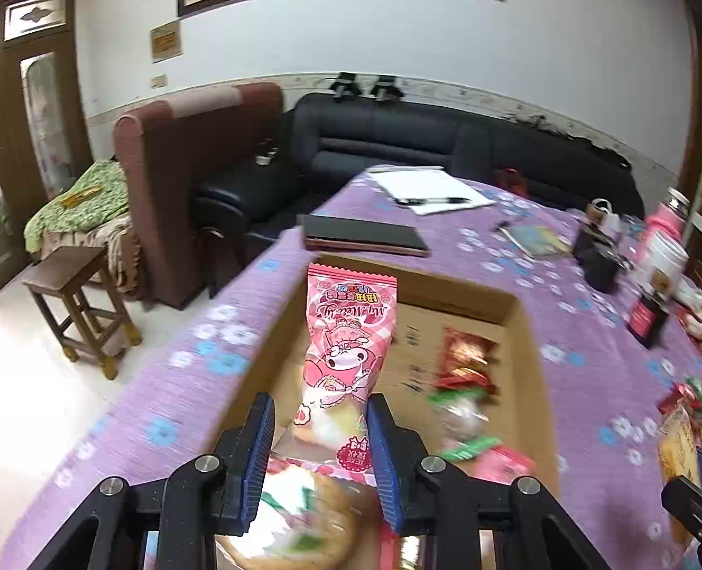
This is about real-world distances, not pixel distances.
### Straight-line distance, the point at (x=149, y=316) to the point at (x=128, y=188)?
63.6 centimetres

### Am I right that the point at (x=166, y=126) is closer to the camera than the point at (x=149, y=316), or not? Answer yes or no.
Yes

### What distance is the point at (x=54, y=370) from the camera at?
100.1 centimetres

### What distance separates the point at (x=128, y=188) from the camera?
101.7 centimetres

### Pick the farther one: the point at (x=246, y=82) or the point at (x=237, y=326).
The point at (x=246, y=82)

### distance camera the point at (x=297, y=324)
27.4 centimetres

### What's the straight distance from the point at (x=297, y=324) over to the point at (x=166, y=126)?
110.2 centimetres

